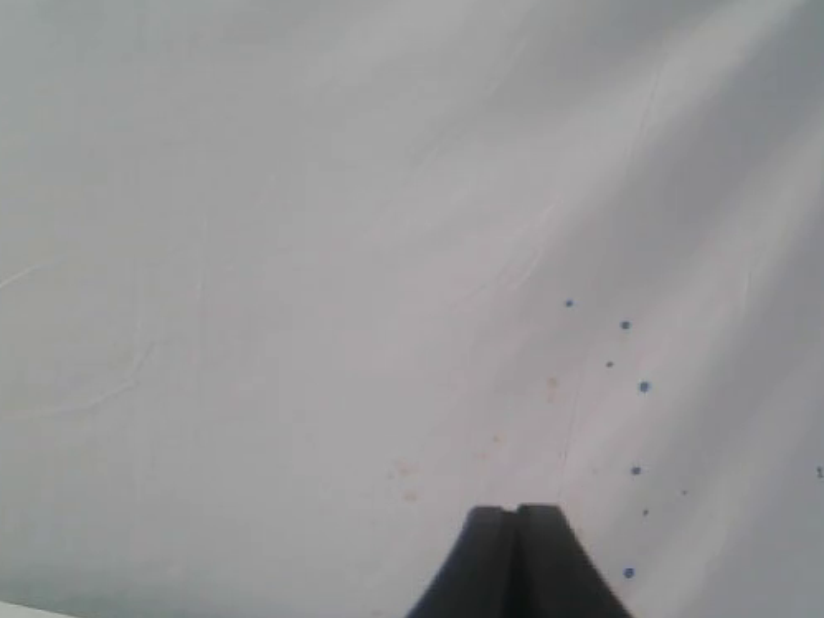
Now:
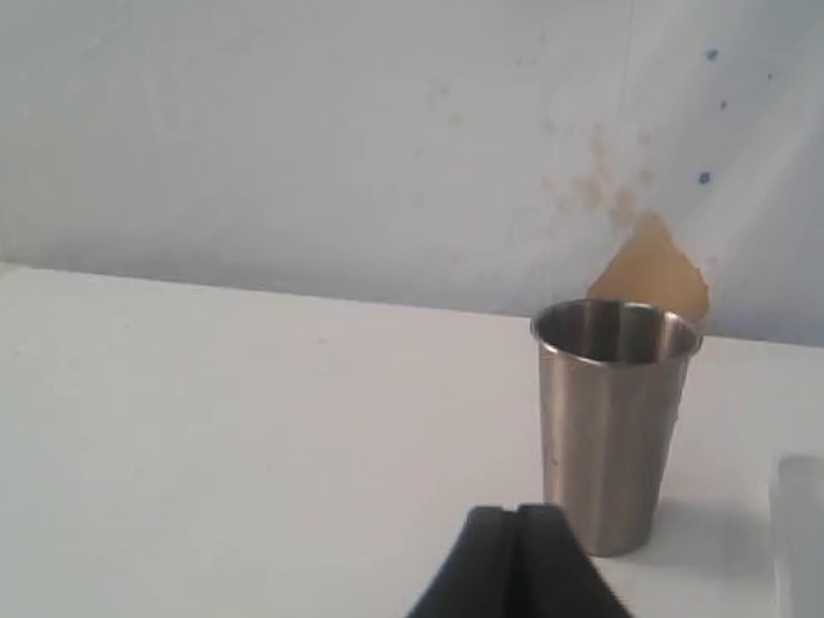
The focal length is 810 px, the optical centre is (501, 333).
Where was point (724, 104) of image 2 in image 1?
[647, 512]
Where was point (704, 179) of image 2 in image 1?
[629, 573]
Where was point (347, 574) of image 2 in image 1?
out of view
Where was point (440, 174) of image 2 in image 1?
[394, 542]
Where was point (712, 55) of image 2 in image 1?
[637, 471]
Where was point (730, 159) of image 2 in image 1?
[652, 559]
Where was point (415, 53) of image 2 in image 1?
[385, 439]
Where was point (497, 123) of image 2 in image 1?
[450, 504]
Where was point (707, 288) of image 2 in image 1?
out of view
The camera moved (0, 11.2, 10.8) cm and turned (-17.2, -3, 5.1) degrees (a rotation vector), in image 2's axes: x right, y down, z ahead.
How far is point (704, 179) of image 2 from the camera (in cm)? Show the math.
Match in image 1: (629, 573)
Lens distortion: small
Without the rotation = (629, 573) rotated by (17.2, 3, -5.1) degrees = (677, 311)
Parallax in y = 311 − 179 = 132 px
Pixels from centre = 311 − 333 = -22 px
Depth = (focal length × move down − pixels from centre × move ahead) ÷ parallax = (810 × 11.2 − (-22) × 10.8) ÷ 132 = (9072 − (-237.6)) ÷ 132 = 9309.6 ÷ 132 = 70.5 cm
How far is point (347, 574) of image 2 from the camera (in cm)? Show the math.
Match in image 1: out of view, so can't triangulate
Depth by eye ≈ 42.4 cm
